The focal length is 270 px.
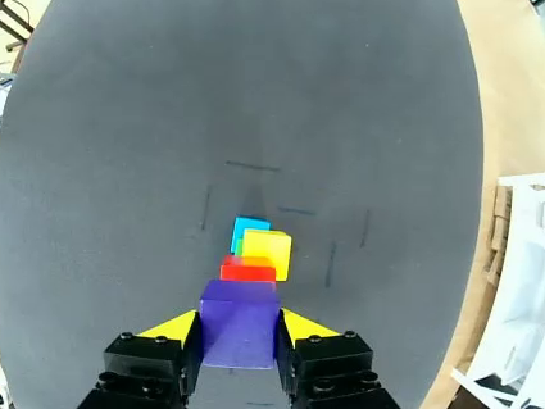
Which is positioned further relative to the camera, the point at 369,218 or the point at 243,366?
the point at 369,218

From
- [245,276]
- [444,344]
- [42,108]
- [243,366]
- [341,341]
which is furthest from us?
[444,344]

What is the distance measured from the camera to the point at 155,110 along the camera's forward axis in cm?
25.1

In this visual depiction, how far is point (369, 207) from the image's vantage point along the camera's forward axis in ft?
0.885

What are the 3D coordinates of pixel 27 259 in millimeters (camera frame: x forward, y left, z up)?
(232, 306, -67)

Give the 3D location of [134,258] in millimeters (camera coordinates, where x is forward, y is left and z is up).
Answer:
(247, 141, -55)

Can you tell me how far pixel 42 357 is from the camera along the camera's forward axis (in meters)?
0.230

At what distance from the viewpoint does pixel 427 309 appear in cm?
27.6

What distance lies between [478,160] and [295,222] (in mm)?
271

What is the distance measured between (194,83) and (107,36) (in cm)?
15.0

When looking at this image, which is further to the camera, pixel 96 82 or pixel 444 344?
pixel 444 344

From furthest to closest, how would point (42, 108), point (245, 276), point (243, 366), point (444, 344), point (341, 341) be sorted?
point (444, 344) → point (42, 108) → point (245, 276) → point (243, 366) → point (341, 341)

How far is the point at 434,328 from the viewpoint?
0.277 m

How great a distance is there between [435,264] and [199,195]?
27.9 centimetres

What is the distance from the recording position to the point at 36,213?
0.770 feet

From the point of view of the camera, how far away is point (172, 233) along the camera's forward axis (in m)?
0.252

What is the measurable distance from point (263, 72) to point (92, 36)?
233 mm

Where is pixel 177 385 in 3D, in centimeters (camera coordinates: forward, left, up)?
(6.1, 2.6, -5.2)

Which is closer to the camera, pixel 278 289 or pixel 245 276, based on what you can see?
pixel 245 276

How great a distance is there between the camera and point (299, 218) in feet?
0.863

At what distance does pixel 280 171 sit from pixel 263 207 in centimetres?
3.8

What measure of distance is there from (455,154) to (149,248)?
37.2 cm

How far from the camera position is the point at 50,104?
23.7cm
